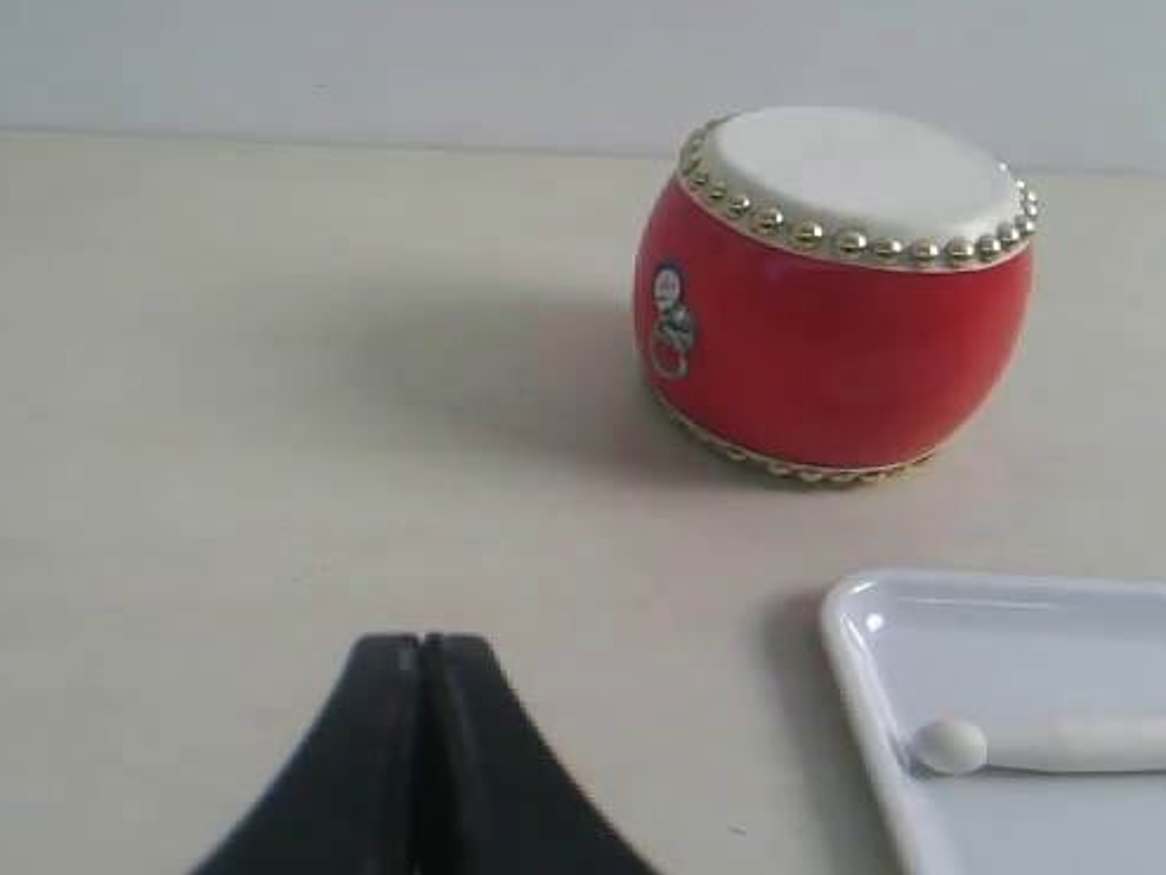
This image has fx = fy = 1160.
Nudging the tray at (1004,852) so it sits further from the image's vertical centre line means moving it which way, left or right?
right

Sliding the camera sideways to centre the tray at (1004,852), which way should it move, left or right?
right

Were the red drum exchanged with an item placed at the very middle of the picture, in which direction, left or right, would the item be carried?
right

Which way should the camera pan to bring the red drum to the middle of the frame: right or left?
right

